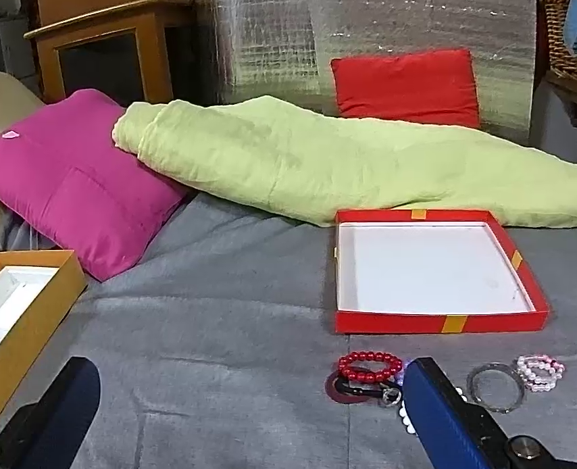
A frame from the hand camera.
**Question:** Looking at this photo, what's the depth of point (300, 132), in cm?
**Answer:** Roughly 81.2 cm.

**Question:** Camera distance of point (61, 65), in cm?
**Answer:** The camera is 101.7 cm from point (61, 65).

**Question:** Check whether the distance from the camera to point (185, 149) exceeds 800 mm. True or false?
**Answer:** false

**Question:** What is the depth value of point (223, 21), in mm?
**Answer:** Close to 1101 mm.

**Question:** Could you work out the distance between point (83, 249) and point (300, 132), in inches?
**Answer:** Just about 18.5 in.

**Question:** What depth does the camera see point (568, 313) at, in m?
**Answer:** The depth is 0.449 m.

